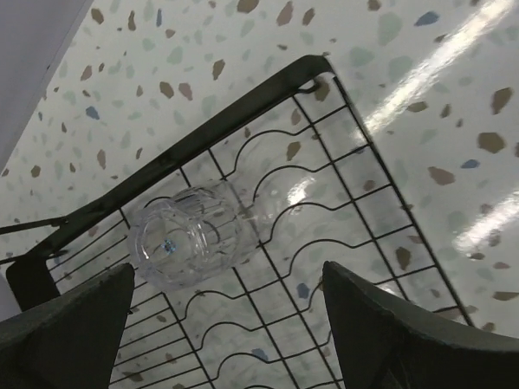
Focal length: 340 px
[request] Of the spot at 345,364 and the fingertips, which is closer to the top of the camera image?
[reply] the fingertips
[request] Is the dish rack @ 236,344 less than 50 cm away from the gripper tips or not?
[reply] yes
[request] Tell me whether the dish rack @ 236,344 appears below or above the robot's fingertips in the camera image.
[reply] below
